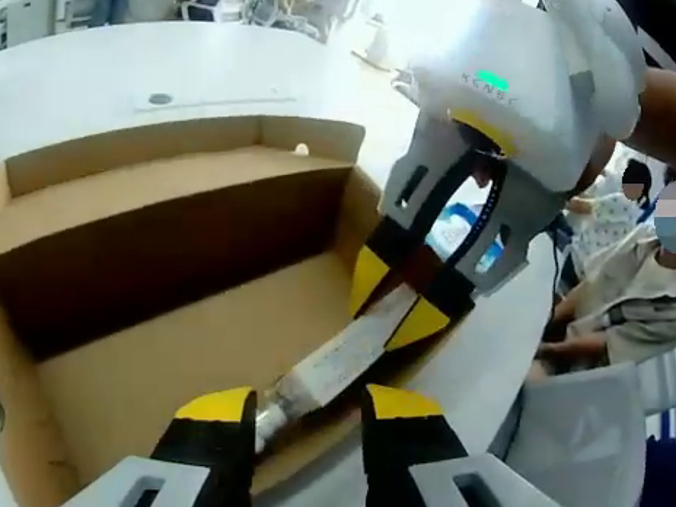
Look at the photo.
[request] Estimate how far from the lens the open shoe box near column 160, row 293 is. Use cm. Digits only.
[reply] 20.0
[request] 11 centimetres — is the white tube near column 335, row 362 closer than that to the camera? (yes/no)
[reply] No
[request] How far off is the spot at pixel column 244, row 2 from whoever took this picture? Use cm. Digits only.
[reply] 188.8
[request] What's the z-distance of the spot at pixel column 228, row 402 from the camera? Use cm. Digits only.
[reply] 9.0
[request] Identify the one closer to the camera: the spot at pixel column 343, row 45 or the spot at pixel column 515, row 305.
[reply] spot at pixel column 515, row 305
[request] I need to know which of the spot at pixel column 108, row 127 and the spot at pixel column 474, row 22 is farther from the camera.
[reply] spot at pixel column 108, row 127
